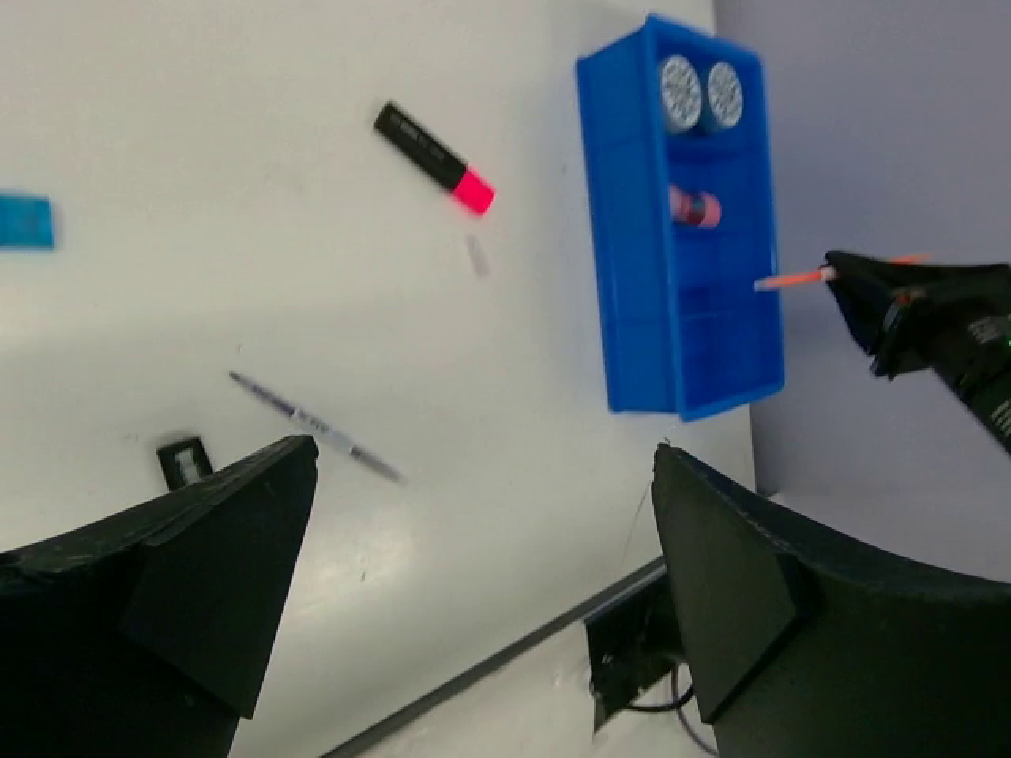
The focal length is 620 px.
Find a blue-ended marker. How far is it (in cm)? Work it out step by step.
Position in the image: (26, 217)
Opposite edges: (26, 196), (26, 247)
Apparent span = 247 - 196 = 51 px
Real span ≈ 2.4 cm
Distance = focal length × real span / apparent span = 620 × 2.4 / 51 = 29.2 cm
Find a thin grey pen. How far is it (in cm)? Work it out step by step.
Position in the image: (353, 446)
Opposite edges: (230, 374), (402, 480)
Apparent span = √((402 - 230)² + (480 - 374)²) = 202 px
Real span ≈ 14.2 cm
Distance = focal length × real span / apparent span = 620 × 14.2 / 202 = 43.6 cm
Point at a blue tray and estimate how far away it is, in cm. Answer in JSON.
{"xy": [692, 340], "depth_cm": 69.1}
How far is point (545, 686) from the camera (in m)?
0.55
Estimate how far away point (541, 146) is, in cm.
54.4
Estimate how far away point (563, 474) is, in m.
0.57
